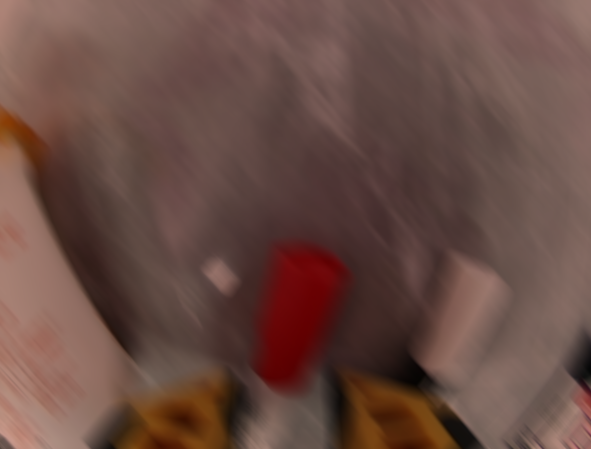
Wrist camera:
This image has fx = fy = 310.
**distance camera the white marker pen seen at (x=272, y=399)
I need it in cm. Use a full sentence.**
Measured from the camera, the white marker pen seen at (x=272, y=399) is 7.9cm away.

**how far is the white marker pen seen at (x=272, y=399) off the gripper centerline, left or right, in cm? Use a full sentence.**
Relative to the jaws, the side-to-side position of the white marker pen seen at (x=272, y=399) is 0.7cm left.

